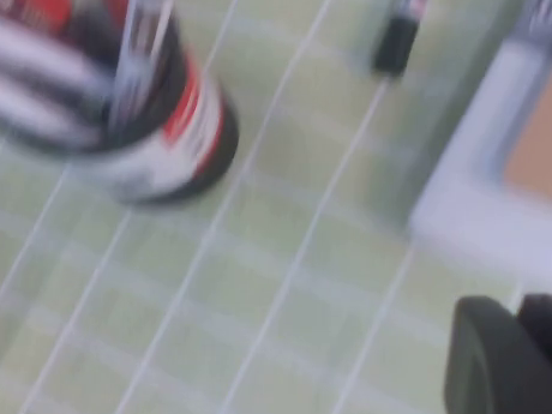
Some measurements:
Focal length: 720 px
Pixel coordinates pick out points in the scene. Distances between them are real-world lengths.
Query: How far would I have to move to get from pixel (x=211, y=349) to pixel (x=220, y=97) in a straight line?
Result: approx. 123mm
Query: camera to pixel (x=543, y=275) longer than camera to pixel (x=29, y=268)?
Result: no
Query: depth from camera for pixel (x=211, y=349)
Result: approx. 349mm
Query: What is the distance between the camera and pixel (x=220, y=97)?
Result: approx. 356mm
